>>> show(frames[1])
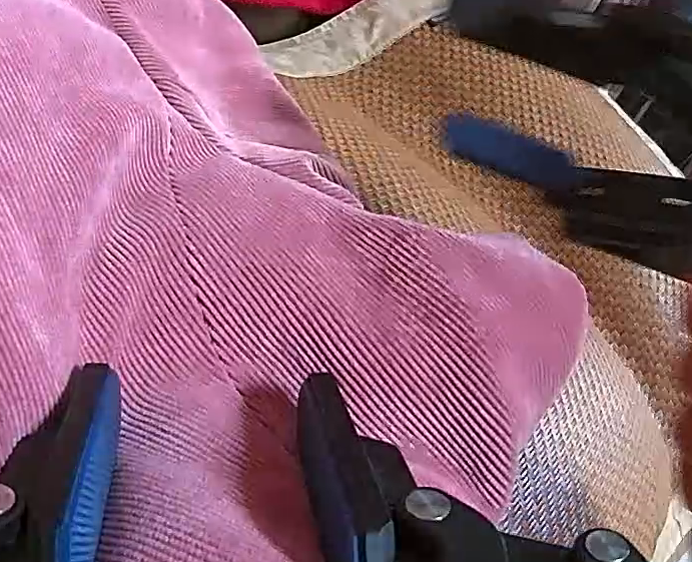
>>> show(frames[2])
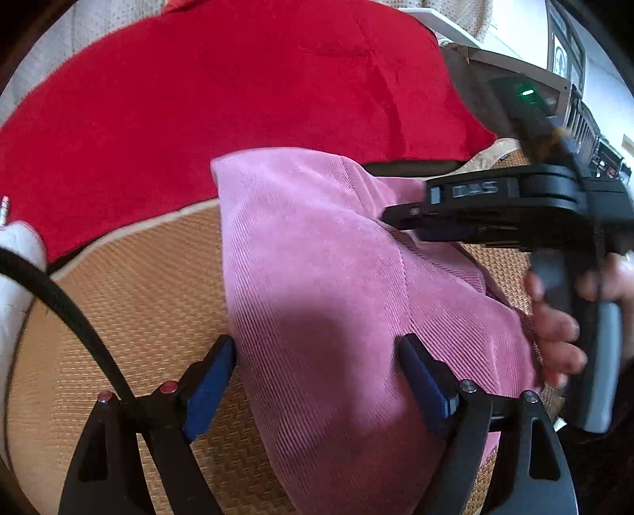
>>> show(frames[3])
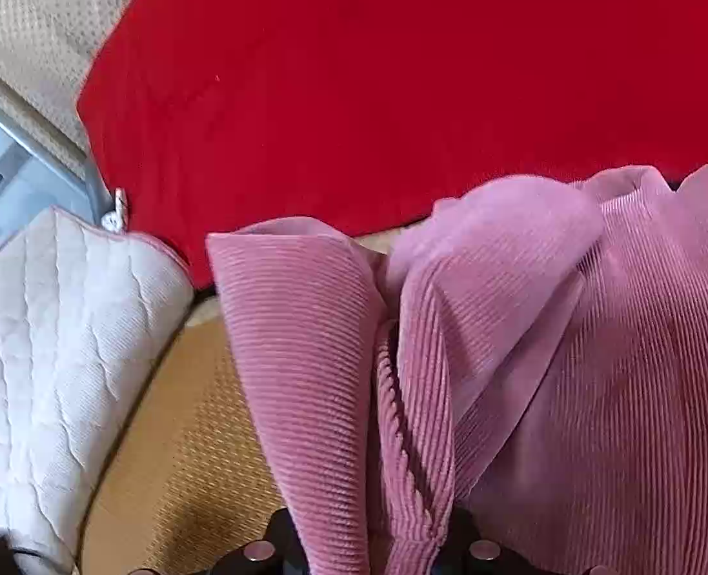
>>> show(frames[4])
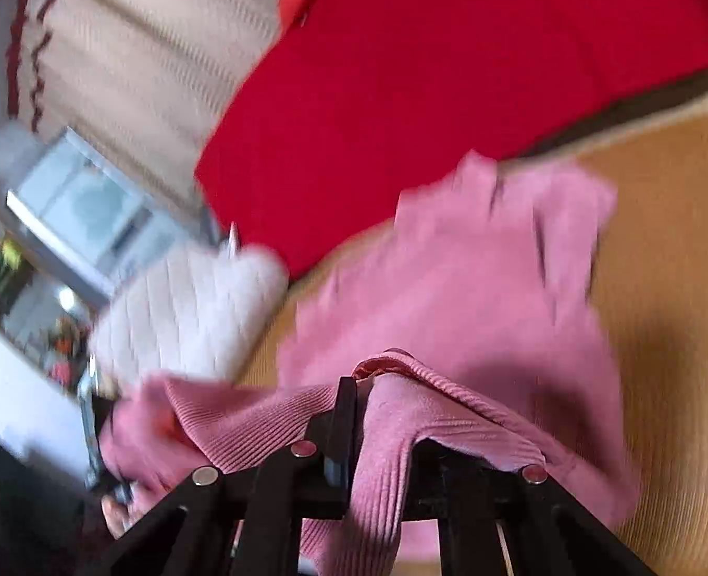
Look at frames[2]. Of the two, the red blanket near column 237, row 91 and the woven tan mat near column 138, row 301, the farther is the red blanket.
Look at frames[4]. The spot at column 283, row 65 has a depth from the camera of 55.4 centimetres.
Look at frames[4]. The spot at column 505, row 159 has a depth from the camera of 37.4 centimetres.
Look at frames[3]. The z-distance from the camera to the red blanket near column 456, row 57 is 25.9 centimetres.
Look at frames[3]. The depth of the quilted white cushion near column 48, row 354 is 52.3 centimetres.
